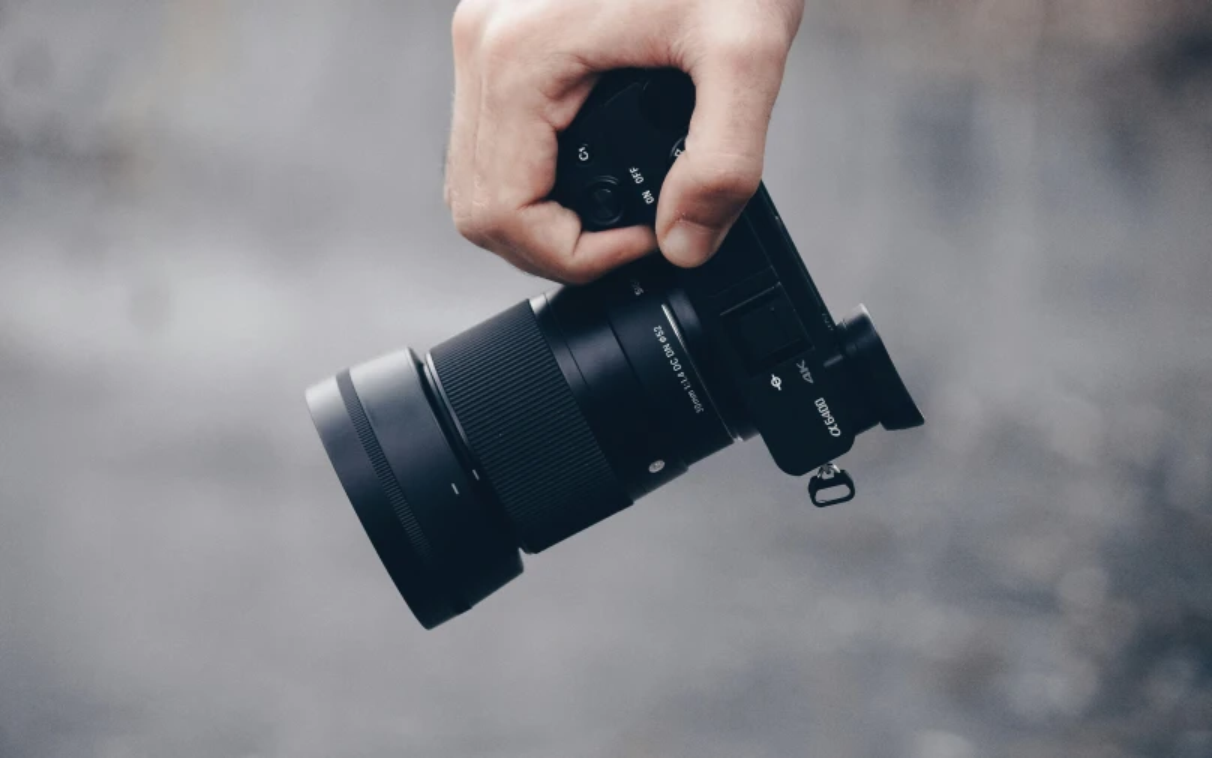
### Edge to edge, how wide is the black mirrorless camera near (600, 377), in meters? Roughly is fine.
0.10

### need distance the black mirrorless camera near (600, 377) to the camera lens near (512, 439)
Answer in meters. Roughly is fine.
0.03

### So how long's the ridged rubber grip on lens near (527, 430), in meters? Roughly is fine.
0.06

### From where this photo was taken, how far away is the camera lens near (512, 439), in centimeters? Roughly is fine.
52

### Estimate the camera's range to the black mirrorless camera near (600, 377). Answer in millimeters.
514

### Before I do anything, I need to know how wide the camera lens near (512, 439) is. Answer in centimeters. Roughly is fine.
6

